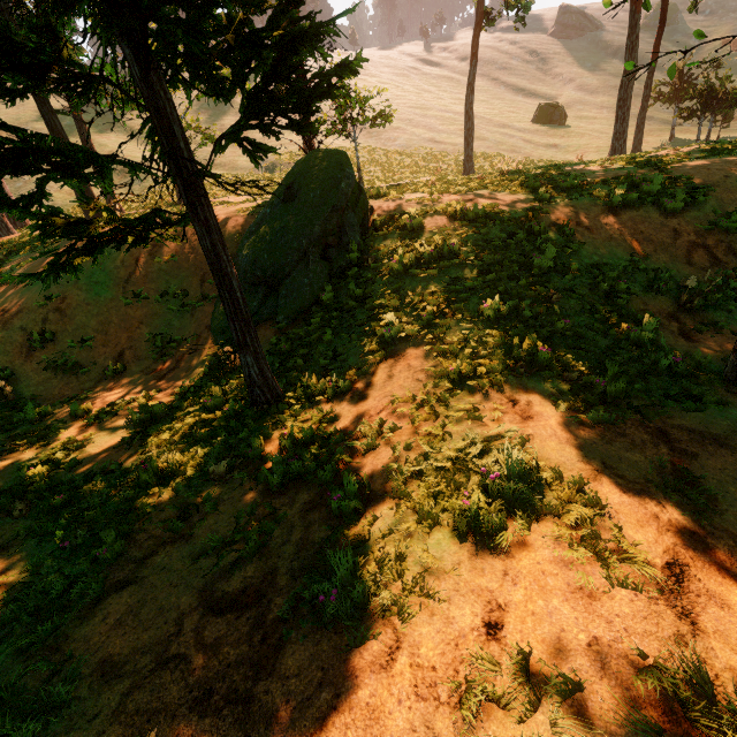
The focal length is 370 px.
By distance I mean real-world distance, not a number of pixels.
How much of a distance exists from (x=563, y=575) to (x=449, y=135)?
44.2 m

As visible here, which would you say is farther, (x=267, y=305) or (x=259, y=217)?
(x=259, y=217)

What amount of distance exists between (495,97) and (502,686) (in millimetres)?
84544

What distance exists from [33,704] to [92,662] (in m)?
0.41

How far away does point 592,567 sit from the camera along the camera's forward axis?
313 cm

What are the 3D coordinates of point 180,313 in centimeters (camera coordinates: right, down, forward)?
(-603, -175, 1180)

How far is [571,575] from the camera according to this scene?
10.1 ft

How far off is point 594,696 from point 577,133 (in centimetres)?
5211

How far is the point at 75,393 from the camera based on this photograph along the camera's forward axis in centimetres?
1050

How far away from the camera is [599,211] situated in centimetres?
1056

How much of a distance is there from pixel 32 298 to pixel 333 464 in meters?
12.6

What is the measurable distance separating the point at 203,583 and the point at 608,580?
12.8 feet

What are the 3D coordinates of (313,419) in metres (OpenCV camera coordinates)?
(-0.99, 0.93, 6.68)

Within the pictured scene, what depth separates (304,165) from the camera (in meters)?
11.4

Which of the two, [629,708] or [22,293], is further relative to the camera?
[22,293]

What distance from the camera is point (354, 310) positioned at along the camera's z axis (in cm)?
962

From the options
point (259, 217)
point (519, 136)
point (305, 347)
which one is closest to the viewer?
point (305, 347)

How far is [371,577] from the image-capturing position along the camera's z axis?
3.44 m

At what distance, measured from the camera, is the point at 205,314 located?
11.8m

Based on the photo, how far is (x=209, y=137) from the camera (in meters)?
24.0

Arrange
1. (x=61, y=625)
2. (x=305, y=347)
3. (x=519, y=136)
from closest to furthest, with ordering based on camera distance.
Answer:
(x=61, y=625), (x=305, y=347), (x=519, y=136)

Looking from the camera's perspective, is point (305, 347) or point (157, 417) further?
point (305, 347)

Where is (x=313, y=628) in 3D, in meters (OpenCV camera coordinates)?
(-0.49, 2.31, 3.28)
